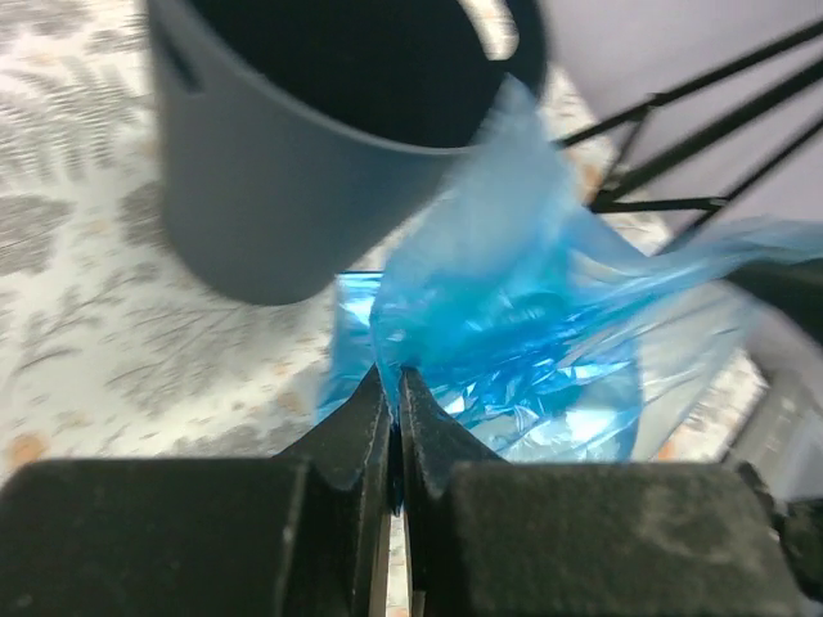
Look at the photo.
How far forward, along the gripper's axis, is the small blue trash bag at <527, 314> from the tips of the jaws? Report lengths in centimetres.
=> The small blue trash bag at <527, 314> is 1.1 cm ahead.
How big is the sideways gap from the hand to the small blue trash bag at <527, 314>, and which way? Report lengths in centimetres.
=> Roughly 3.8 cm to the right for the small blue trash bag at <527, 314>.
